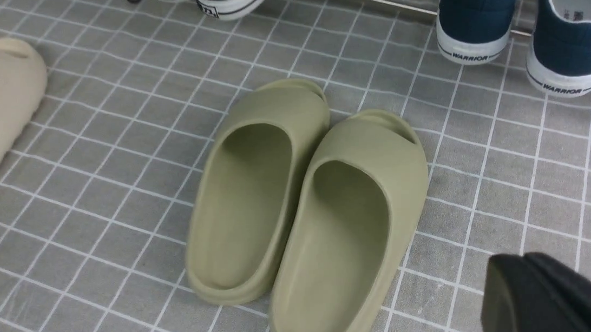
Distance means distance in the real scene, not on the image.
Can you measure the spot at (x=196, y=235) to the spot at (x=365, y=188)? 6.5 in
How much distance lies between the spot at (x=146, y=113) and the spot at (x=439, y=61), point to point? 13.7 in
Give an estimate of the distance between the spot at (x=550, y=188) and the spot at (x=51, y=188). 20.2 in
ok so the spot at (x=289, y=275) and the spot at (x=439, y=61), which one is further away from the camera in this shot the spot at (x=439, y=61)
Can you tell how far the spot at (x=51, y=188) is from the camera? 21.3 in
